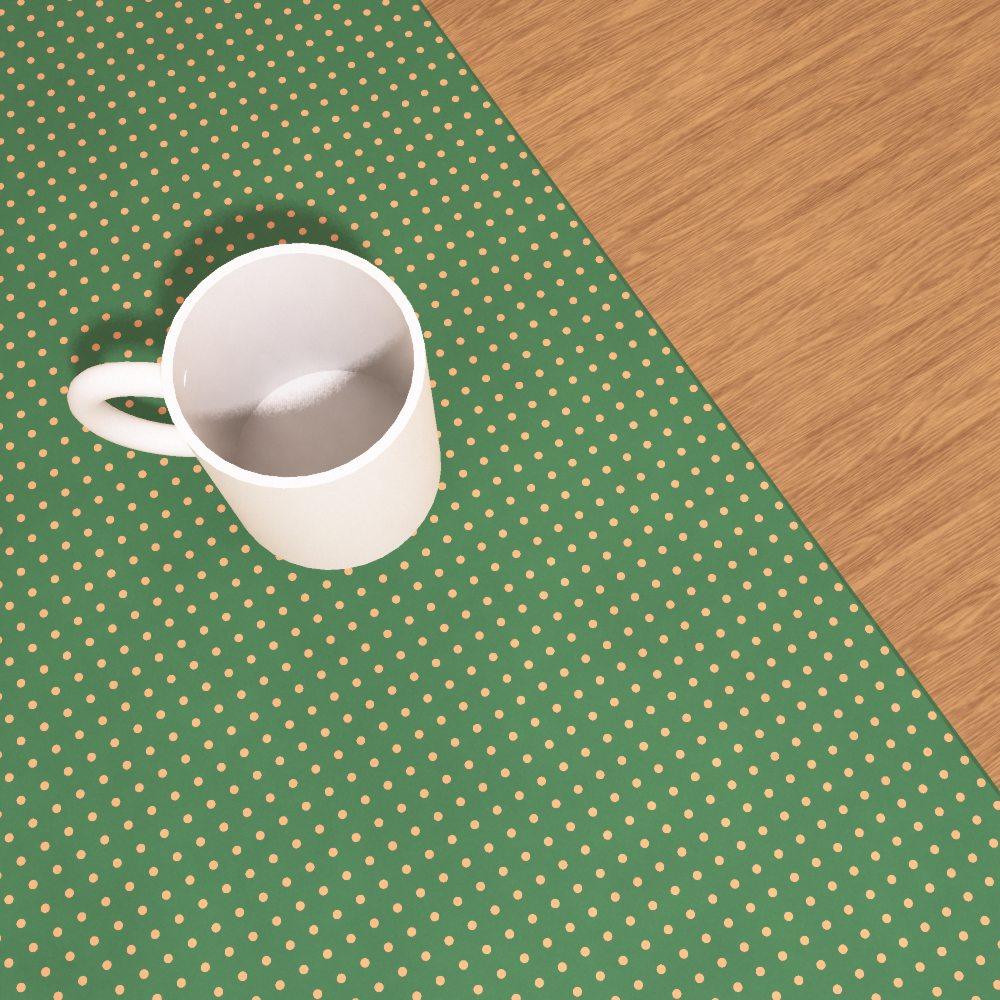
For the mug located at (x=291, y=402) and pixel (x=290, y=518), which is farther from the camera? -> The mug located at (x=291, y=402).
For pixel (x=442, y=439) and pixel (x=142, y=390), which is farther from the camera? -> Pixel (x=442, y=439).
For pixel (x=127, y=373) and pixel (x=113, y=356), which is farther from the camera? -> Pixel (x=113, y=356).
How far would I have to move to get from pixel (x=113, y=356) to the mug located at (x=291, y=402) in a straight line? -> 66 millimetres.
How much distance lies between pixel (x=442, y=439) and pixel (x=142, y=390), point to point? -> 112 millimetres.
